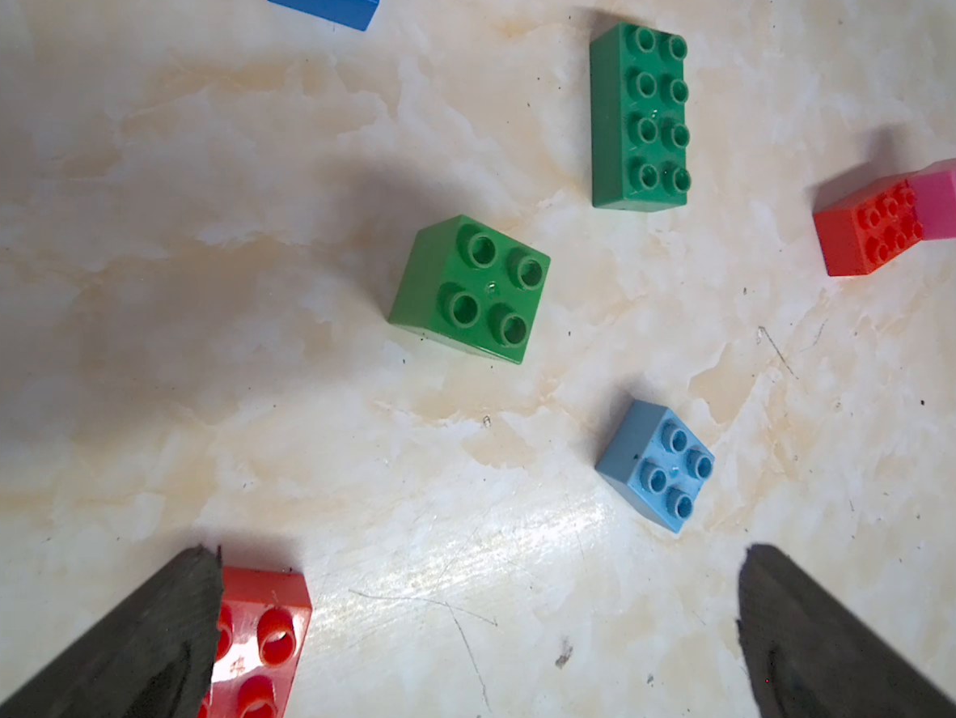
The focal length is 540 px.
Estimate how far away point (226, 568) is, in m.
0.15
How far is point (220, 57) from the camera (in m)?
0.16
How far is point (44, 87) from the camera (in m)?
0.14
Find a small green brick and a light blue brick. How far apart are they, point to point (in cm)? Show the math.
Small green brick: at (475, 278), depth ≈ 15.1 cm
Light blue brick: at (657, 464), depth ≈ 19.6 cm
Offset across the image ≈ 9.1 cm
Depth offset = 19.6 − 15.1 = 4.5 cm
Straight-line distance = √(offset across the image² + depth offset²) = √(9.1² + 4.5²) = 10.2 cm
